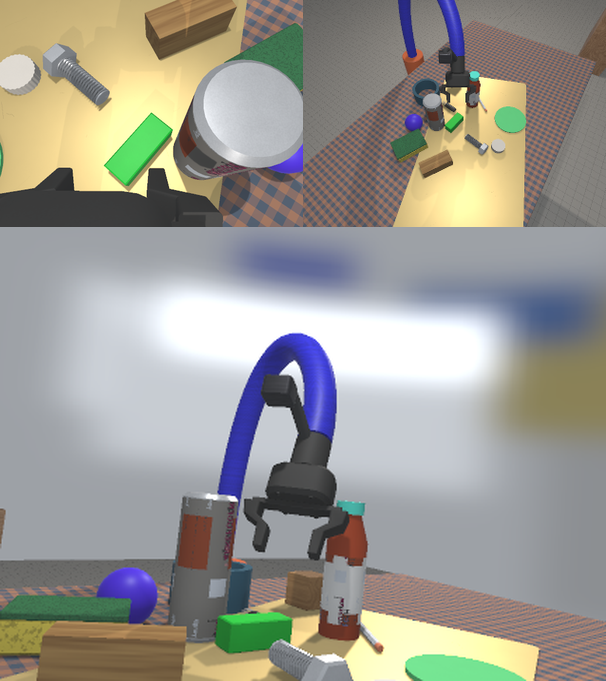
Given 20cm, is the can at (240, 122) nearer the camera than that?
Yes
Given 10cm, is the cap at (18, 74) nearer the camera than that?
No
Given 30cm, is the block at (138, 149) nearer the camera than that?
Yes
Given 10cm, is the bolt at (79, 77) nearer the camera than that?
No
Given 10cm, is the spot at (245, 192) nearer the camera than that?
No
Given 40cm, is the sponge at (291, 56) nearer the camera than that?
Yes
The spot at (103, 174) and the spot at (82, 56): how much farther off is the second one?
4.2cm
